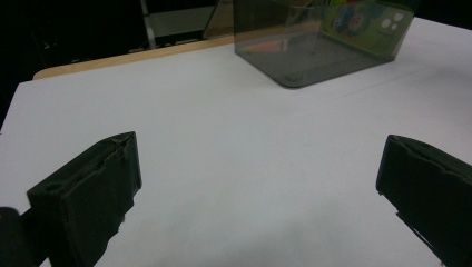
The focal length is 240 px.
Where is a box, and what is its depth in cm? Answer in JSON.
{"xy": [310, 41], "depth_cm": 28.0}
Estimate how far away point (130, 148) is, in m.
0.079
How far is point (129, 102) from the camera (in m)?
0.296
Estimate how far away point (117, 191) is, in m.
0.073
